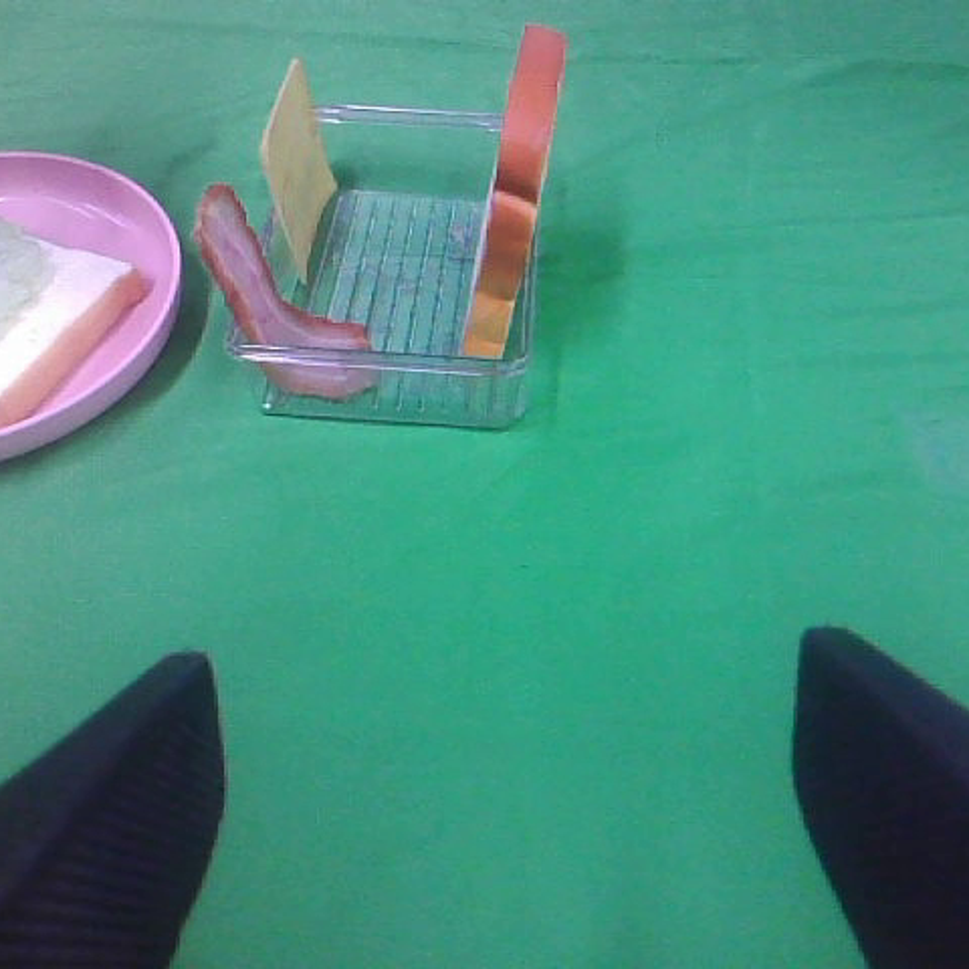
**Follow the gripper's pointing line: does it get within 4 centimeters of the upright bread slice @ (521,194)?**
yes

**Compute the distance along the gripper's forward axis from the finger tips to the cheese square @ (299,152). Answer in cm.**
43.7 centimeters

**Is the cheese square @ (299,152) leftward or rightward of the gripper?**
left

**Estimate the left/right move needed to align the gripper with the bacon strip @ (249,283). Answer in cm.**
left 10.0 centimeters

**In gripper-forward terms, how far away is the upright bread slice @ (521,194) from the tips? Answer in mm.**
323 millimeters

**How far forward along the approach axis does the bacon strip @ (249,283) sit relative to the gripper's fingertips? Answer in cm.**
34.3 centimeters

